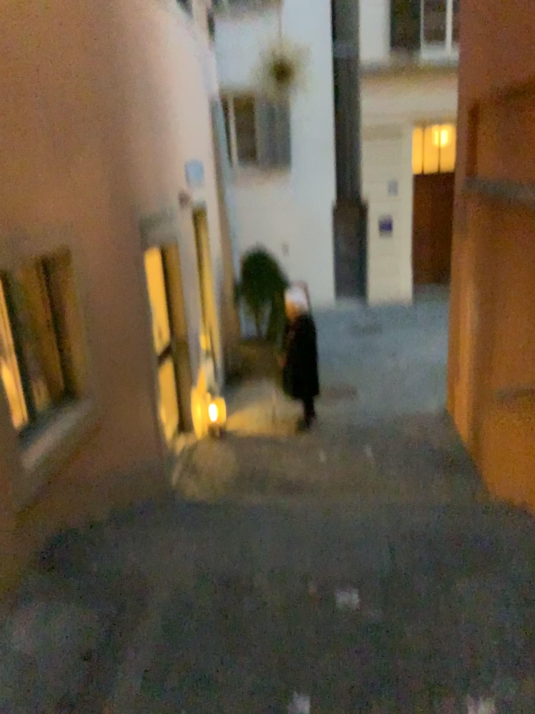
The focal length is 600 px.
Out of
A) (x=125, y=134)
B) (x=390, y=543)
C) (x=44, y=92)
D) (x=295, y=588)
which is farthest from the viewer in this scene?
(x=125, y=134)

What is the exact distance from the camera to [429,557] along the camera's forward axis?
9.10 feet

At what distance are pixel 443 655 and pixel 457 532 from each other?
832 mm

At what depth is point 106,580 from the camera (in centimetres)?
275

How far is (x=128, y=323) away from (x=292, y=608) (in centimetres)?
262

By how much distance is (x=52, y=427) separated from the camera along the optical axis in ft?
10.4

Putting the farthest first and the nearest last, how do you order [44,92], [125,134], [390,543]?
[125,134] → [44,92] → [390,543]

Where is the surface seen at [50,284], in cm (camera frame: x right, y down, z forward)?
(-124, -37, 344)

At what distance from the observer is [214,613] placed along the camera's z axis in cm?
248

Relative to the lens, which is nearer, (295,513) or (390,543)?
(390,543)

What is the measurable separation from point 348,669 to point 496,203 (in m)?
3.60

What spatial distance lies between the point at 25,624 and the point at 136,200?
10.6ft

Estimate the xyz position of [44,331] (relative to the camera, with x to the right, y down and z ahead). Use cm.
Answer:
(-127, -10, 342)

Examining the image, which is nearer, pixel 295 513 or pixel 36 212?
pixel 36 212

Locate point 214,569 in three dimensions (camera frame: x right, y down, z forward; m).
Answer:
(-0.24, 1.03, 2.79)

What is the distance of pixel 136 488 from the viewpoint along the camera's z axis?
4.47 metres

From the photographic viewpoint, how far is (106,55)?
4.14 metres

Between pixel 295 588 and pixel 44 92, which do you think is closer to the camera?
pixel 295 588

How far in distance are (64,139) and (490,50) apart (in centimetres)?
298

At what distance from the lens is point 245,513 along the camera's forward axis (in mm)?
3391

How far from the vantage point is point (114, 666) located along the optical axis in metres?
2.25

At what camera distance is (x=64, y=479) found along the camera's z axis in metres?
3.25

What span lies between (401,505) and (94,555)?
167cm
